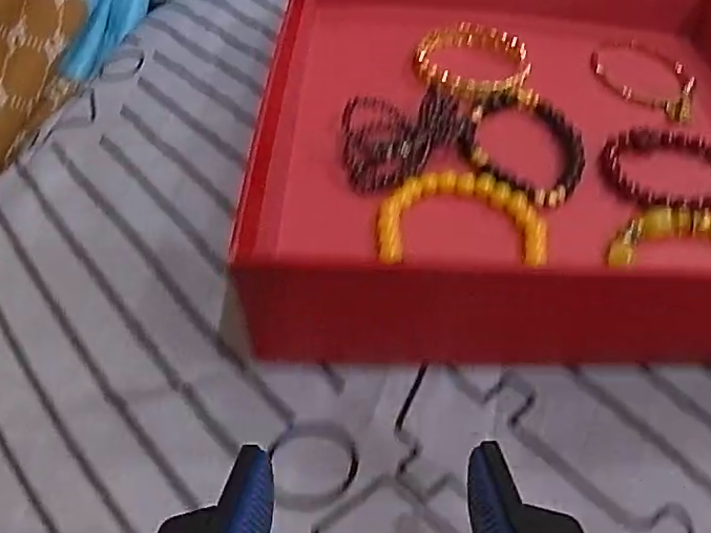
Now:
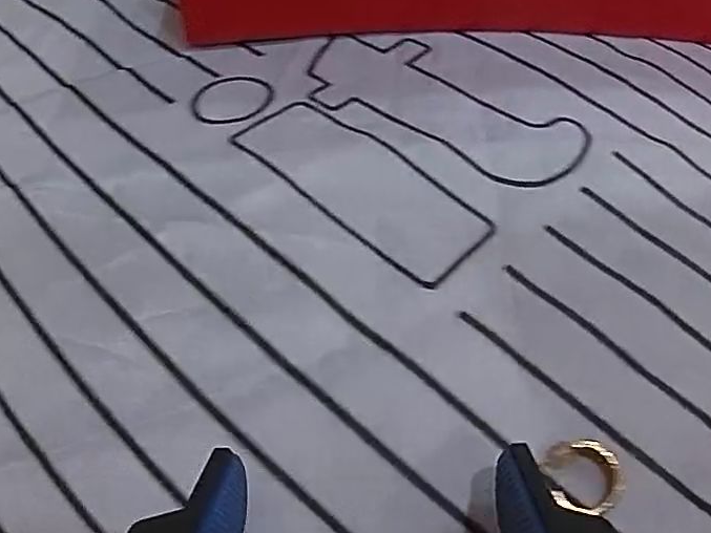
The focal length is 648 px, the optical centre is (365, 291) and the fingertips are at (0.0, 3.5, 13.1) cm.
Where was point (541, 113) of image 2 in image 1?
[646, 501]
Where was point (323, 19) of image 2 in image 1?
[416, 356]
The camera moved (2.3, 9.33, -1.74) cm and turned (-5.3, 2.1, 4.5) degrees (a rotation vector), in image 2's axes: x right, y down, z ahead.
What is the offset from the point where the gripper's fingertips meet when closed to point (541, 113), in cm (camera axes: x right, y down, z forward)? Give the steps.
Same point in image 1: (646, 501)
Lens distortion: too large to triangulate
Depth ≈ 19.1 cm
Right of the camera ≈ 5.5 cm
Down from the camera ≈ -5.5 cm
From the fingertips = (right, down, depth) − fingertips = (5.5, -5.5, 19.1) − (0.0, 3.5, 13.1) = (5.5, -9.0, 6.0) cm
Between the fingers? no
